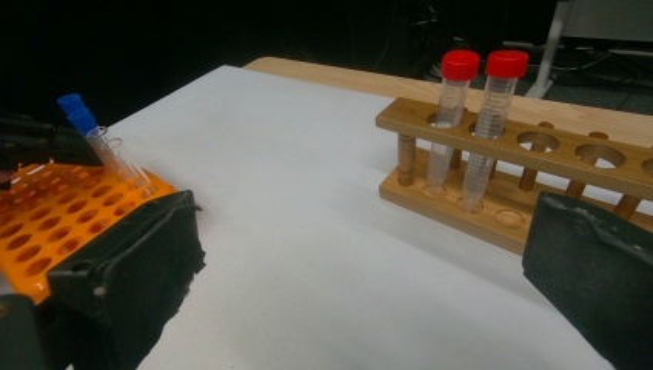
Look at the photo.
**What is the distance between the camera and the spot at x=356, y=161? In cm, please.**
35.2cm.

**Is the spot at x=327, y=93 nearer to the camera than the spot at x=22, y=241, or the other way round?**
The spot at x=22, y=241.

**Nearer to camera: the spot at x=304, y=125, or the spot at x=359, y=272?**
The spot at x=359, y=272.

